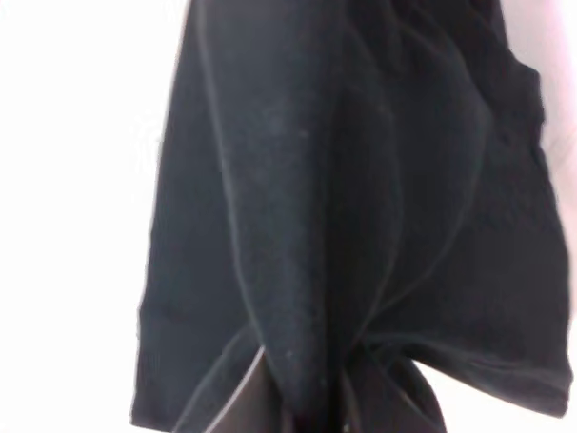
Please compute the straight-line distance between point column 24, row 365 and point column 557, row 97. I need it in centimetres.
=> 44.1
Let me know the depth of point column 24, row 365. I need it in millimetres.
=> 463
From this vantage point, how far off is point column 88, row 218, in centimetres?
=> 47.1
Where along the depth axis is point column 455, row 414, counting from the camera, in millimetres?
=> 361
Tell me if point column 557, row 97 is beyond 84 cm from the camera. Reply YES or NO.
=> NO
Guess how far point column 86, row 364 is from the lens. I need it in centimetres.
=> 44.7
